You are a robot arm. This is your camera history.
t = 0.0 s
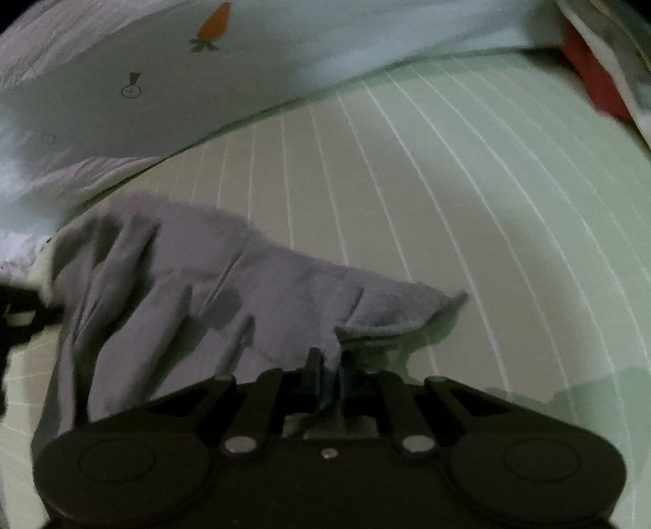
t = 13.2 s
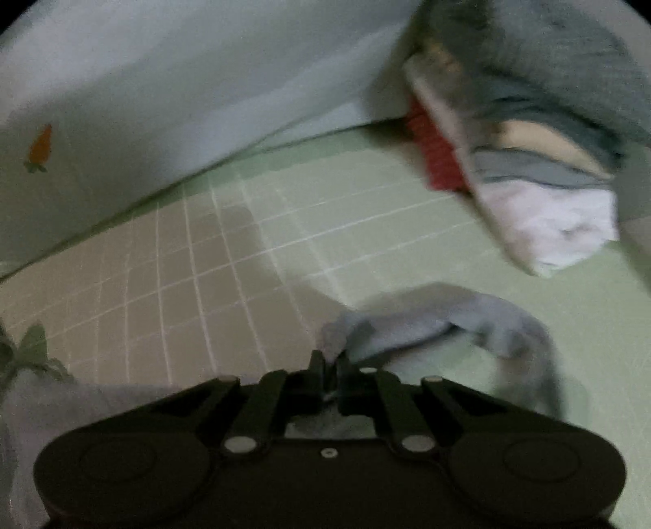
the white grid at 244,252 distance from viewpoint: 27.3 centimeters
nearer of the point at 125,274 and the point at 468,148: the point at 125,274
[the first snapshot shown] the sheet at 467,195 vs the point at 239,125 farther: the point at 239,125
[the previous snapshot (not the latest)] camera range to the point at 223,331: 16.5 centimeters
